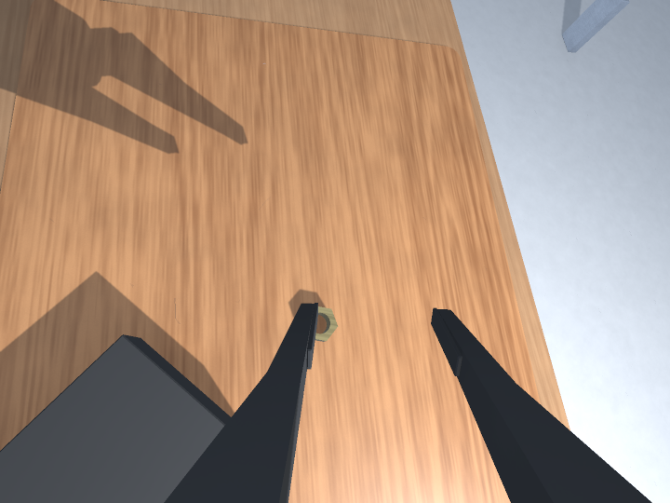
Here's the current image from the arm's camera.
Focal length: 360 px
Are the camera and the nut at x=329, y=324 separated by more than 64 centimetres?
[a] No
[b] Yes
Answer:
[a] No
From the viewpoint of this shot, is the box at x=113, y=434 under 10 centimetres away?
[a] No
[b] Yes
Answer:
[a] No
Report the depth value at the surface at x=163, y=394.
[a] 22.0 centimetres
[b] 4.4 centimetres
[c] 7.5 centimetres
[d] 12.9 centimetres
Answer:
[a] 22.0 centimetres
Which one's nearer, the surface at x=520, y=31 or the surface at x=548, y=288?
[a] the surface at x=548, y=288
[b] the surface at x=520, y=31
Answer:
[a] the surface at x=548, y=288
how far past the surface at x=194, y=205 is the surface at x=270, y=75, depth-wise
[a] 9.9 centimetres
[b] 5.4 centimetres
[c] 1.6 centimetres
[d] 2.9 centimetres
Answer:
[b] 5.4 centimetres
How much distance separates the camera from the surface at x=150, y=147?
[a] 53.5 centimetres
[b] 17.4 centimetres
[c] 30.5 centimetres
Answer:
[c] 30.5 centimetres
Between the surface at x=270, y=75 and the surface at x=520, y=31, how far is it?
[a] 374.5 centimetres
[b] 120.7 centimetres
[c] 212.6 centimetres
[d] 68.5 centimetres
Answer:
[c] 212.6 centimetres
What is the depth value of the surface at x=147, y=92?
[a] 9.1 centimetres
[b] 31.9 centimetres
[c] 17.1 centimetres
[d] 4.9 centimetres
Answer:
[b] 31.9 centimetres
